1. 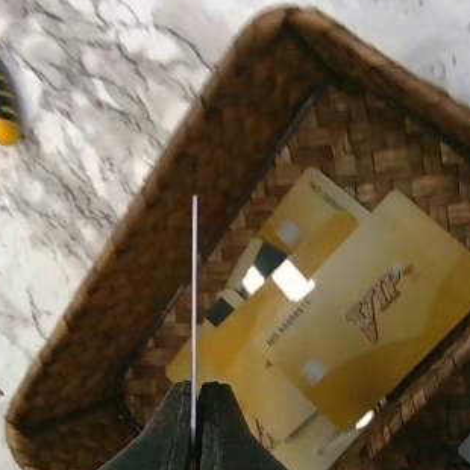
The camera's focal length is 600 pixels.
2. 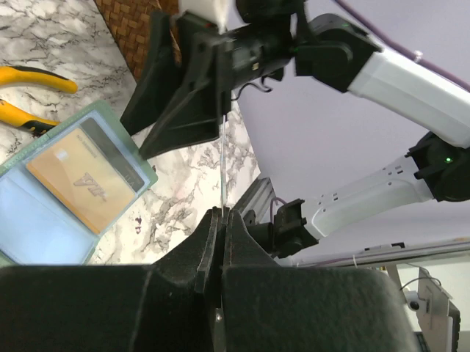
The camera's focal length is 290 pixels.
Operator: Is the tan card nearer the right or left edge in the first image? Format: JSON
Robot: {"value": "right"}
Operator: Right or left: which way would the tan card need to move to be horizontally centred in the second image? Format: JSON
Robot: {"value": "right"}
